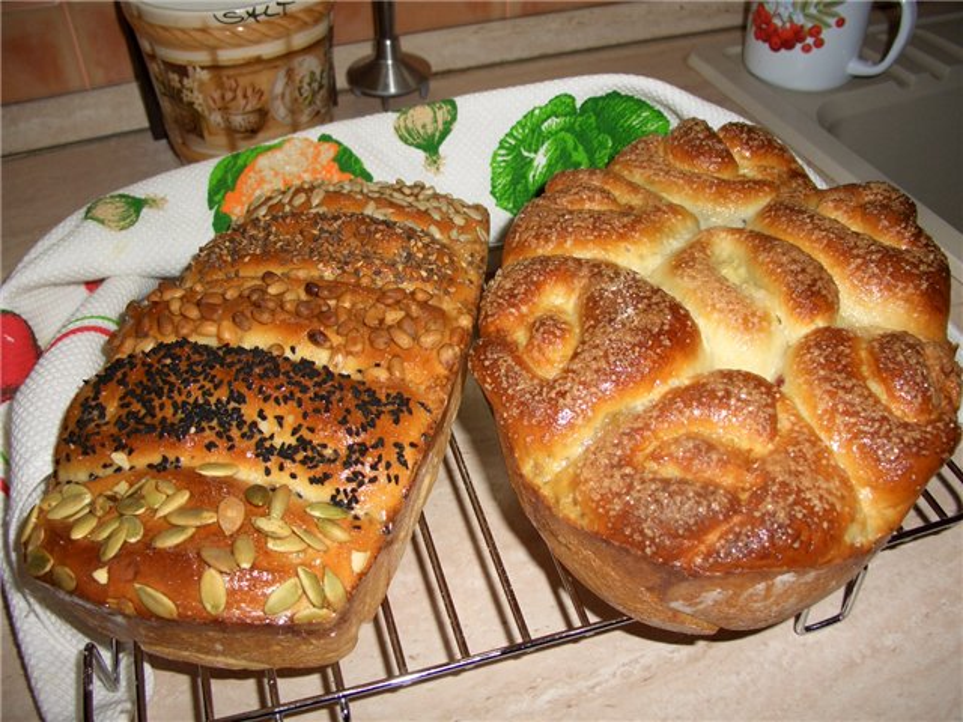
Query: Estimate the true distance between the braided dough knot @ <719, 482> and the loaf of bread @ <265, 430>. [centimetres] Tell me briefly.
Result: About 20.0 cm, straight-line.
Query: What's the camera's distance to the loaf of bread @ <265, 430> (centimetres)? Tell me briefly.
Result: That's 56.6 cm.
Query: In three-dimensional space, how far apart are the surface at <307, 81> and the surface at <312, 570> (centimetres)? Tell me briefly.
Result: Approximately 37.7 cm.
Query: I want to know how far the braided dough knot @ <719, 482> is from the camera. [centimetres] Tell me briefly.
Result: Approximately 51.8 cm.
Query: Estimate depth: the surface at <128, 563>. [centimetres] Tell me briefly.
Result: Depth: 52.8 cm.
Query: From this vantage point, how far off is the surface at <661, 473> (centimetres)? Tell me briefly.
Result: 52.2 cm or so.
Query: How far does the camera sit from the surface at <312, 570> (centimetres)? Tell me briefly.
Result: The depth is 53.3 cm.
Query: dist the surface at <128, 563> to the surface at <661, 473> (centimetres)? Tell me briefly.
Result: roughly 22.3 cm
